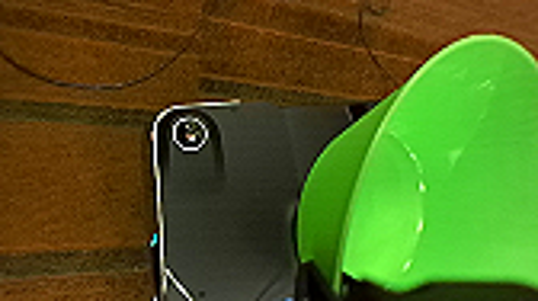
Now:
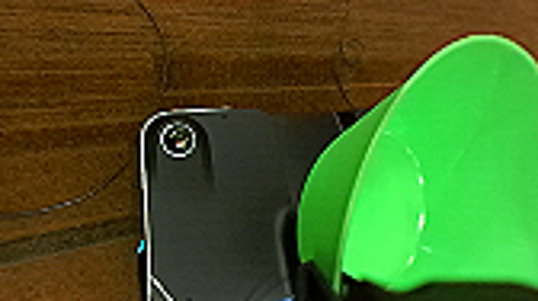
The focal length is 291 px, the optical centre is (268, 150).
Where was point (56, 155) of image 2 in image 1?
[105, 45]
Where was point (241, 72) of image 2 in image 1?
[278, 16]
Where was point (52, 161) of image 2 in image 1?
[102, 50]
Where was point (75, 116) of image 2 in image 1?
[127, 18]
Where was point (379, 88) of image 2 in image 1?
[407, 61]
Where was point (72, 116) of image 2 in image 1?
[124, 17]
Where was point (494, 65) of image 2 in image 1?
moved
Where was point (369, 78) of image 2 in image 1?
[399, 50]
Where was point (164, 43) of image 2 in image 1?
out of view
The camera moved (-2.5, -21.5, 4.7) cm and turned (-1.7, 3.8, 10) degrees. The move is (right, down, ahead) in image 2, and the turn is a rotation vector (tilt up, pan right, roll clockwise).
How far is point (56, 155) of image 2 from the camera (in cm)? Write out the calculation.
Same point in image 1: (105, 45)
Lens distortion: small
Corrected for the turn = (105, 45) rotated by (1.7, -3.8, -10) degrees = (59, 64)
Disparity in y = 64 − 155 = -91 px
Pixels from centre = 64 − 150 = -86 px
Depth = (focal length × move down − pixels from centre × move ahead) / disparity = (291 × (-21.5) − (-86) × 4.7) / (-91) = (-6256.5 − (-404.2)) / (-91) = -5852.3 / (-91) = 64.3 cm
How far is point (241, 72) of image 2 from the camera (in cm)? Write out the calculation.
Same point in image 1: (278, 16)
Lens distortion: small
Corrected for the turn = (278, 16) rotated by (1.7, -3.8, -10) degrees = (234, 7)
Disparity in y = 7 − 72 = -65 px
Pixels from centre = 7 − 150 = -143 px
Depth = (focal length × move down − pixels from centre × move ahead) / disparity = (291 × (-21.5) − (-143) × 4.7) / (-65) = (-6256.5 − (-672.1)) / (-65) = -5584.4 / (-65) = 85.9 cm
